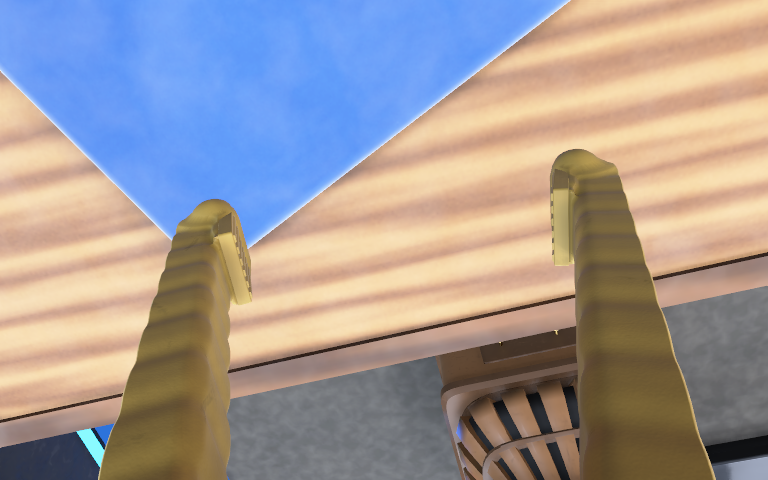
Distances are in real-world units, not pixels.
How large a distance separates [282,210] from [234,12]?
149mm

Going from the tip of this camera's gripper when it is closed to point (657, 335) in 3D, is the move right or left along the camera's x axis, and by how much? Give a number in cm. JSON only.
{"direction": "right", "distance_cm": 5.1}

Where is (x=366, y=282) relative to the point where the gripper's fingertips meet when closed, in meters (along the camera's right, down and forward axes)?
(-0.021, 0.051, 0.220)

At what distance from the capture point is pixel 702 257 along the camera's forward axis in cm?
43.8

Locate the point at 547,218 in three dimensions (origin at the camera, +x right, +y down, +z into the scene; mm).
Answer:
(141, -19, 426)

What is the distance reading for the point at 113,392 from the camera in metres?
0.507

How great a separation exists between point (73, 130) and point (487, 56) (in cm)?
31.9

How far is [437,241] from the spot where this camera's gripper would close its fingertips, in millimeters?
208

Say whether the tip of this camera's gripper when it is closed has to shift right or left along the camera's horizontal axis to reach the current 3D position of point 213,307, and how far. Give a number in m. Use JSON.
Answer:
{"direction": "left", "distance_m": 0.057}

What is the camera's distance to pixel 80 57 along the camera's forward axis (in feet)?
1.185

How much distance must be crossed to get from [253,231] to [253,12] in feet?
0.547

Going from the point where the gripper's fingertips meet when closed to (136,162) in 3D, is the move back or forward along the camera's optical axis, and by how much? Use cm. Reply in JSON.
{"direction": "forward", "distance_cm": 15.7}

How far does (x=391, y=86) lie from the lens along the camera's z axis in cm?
36.5

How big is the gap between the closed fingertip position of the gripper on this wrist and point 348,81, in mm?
171

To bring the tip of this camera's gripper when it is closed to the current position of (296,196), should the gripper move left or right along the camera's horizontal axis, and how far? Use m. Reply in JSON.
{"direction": "left", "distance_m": 0.075}

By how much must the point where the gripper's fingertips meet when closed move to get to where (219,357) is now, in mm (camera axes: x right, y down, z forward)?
(-51, 45, -94)

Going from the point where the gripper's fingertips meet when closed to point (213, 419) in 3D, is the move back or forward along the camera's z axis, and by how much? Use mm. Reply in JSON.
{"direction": "back", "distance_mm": 119}

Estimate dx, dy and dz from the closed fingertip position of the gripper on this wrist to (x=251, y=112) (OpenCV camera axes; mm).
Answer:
(-105, -85, 141)

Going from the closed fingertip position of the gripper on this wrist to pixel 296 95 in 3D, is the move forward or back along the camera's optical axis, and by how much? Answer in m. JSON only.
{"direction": "forward", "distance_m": 0.136}

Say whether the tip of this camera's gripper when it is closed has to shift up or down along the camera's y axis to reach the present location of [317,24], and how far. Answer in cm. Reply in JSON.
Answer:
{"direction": "up", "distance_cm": 14.1}
